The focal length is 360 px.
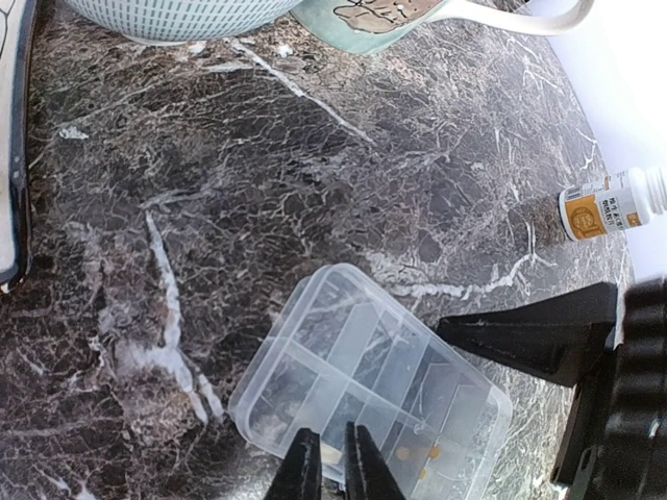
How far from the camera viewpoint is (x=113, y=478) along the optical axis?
0.268 feet

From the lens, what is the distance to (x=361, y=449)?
3.01 inches

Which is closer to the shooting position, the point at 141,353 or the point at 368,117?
the point at 141,353

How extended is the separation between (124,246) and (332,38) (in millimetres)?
137

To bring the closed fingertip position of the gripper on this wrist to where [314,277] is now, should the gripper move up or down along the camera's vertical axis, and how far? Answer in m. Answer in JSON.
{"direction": "up", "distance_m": 0.045}

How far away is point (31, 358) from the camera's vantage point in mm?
78

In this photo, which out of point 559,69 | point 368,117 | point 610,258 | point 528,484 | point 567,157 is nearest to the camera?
point 368,117

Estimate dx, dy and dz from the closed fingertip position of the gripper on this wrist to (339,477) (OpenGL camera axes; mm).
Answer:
(3, -34, -28)

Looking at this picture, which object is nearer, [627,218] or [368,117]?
[368,117]

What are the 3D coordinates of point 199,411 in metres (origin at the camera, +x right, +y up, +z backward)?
(-0.040, -0.051, -0.102)

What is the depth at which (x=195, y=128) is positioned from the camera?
0.120 meters

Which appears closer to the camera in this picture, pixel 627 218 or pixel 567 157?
pixel 627 218

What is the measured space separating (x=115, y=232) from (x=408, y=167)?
0.443 feet

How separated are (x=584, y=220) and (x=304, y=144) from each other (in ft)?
0.842

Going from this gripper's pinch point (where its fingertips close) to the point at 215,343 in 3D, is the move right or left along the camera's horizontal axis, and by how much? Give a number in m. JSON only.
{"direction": "left", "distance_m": 0.038}

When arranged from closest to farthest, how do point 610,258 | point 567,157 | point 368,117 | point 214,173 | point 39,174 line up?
point 39,174, point 214,173, point 368,117, point 567,157, point 610,258

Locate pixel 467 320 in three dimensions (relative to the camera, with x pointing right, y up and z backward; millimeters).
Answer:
(61, -29, -142)

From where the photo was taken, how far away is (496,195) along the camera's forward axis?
0.214 meters

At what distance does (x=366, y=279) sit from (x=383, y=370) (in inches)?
1.47

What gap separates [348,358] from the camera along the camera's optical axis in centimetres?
13.2

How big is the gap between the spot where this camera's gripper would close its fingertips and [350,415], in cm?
3.6

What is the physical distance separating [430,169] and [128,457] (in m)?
0.186

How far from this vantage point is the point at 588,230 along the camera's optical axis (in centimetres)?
25.4

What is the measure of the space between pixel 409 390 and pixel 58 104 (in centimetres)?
17.4

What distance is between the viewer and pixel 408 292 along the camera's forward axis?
0.156 metres

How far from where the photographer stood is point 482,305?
0.183 meters

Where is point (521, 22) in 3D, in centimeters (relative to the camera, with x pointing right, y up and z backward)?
(10.3, 12.0, -14.1)
